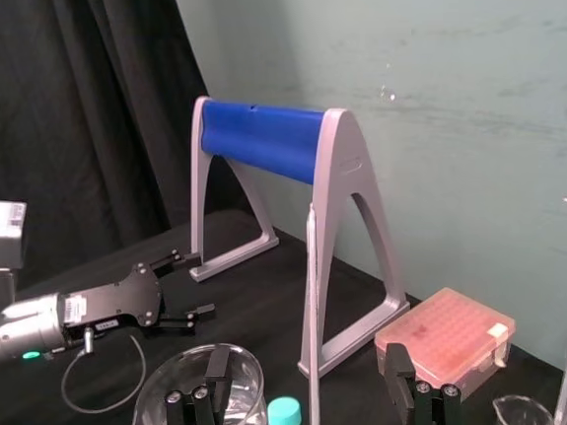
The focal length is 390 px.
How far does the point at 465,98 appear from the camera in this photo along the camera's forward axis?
2.072 feet

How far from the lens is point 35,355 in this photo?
380 millimetres

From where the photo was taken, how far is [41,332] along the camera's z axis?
369mm

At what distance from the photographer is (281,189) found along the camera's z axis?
4.032 ft

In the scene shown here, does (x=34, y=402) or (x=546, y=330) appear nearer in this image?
(x=34, y=402)

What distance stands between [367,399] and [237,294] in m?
0.259

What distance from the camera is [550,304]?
64.2 centimetres

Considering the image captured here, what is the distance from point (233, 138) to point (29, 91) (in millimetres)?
847

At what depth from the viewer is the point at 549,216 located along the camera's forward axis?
591 millimetres

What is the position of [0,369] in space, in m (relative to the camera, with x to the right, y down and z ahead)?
(-0.379, 0.210, 0.513)

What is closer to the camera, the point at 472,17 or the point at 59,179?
the point at 472,17

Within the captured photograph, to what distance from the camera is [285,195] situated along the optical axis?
4.020 ft

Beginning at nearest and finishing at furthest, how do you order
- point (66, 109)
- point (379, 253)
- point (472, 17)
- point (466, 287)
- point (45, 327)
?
point (45, 327)
point (379, 253)
point (472, 17)
point (466, 287)
point (66, 109)

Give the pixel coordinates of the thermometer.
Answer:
(311, 306)

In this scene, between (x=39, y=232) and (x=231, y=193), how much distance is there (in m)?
0.585

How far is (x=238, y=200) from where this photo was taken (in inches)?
47.24

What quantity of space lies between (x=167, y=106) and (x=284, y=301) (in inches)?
23.62

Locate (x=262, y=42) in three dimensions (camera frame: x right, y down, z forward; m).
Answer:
(-0.054, -0.440, 1.015)
